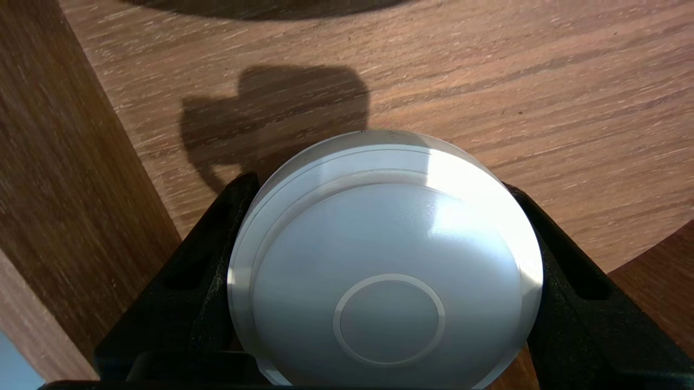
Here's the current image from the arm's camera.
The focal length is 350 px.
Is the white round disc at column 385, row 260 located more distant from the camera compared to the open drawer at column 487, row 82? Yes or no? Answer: no
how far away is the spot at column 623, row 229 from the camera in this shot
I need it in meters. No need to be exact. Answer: I'd say 0.16 m.
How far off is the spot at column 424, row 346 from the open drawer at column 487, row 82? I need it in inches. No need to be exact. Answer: Somewhere around 4 in.
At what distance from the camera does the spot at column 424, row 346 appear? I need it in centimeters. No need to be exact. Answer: Depth: 8 cm.
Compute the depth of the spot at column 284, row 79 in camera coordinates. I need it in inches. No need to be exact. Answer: It's about 5 in away.
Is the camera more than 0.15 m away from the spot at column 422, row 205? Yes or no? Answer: no
